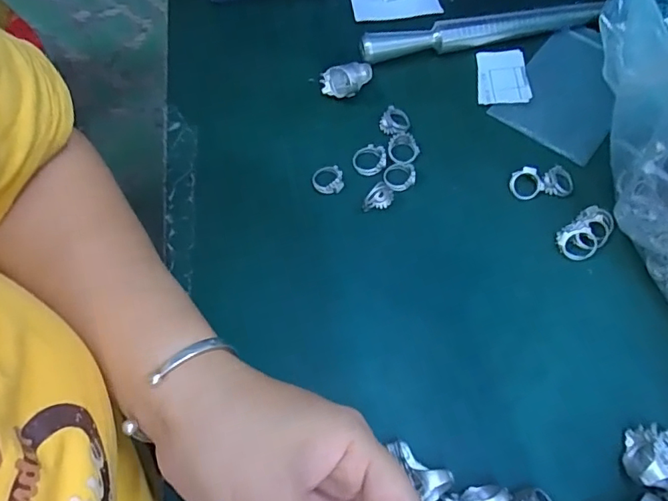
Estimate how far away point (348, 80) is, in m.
0.36
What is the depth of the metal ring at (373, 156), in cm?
35.4
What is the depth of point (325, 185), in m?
0.35
